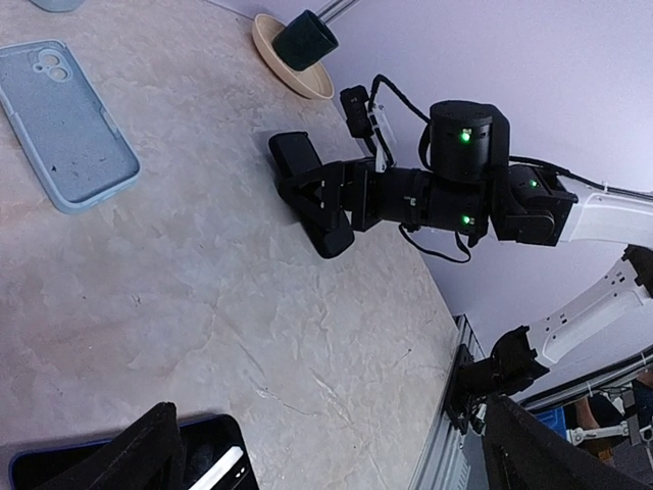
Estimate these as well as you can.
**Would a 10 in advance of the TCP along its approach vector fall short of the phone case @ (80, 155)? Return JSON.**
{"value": false}

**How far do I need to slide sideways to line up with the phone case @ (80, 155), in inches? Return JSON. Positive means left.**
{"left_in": 6.7}

